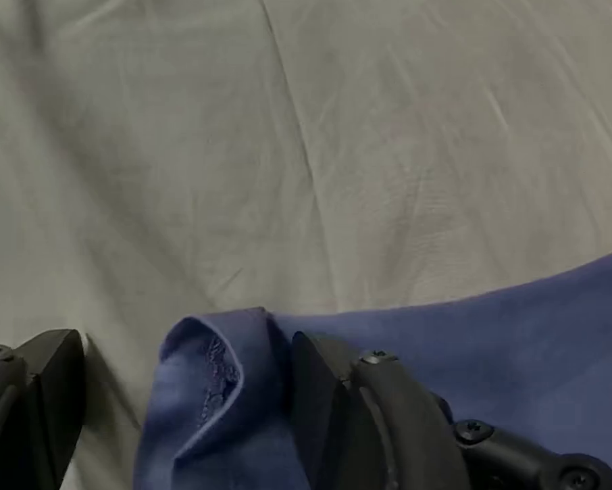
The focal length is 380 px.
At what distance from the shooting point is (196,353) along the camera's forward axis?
0.106 metres

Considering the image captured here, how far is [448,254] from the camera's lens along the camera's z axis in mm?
137

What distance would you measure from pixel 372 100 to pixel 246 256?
91mm

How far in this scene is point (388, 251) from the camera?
13.2 centimetres

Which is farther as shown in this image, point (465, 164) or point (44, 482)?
point (465, 164)

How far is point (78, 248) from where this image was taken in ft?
0.349

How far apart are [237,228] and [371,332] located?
5.5cm

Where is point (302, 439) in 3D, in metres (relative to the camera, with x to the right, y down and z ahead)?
(0.002, 0.054, 0.101)

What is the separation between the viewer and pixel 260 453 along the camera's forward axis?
102mm

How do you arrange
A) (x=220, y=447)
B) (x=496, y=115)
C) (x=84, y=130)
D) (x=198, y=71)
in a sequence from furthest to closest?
(x=496, y=115)
(x=198, y=71)
(x=84, y=130)
(x=220, y=447)

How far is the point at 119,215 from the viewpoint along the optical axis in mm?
114

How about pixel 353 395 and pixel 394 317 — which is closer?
pixel 353 395

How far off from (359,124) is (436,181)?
0.126 ft

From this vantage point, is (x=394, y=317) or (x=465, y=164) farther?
(x=465, y=164)

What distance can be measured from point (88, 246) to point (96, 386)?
0.044 metres

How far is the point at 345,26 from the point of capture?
0.183m

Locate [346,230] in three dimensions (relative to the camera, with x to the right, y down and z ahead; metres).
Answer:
(0.014, -0.004, 0.131)

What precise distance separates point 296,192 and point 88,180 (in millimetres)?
74

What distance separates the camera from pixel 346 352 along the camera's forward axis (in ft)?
0.337

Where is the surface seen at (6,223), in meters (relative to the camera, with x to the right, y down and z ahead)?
(-0.099, -0.003, 0.102)

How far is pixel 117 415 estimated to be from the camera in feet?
0.318

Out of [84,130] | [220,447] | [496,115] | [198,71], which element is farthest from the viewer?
[496,115]
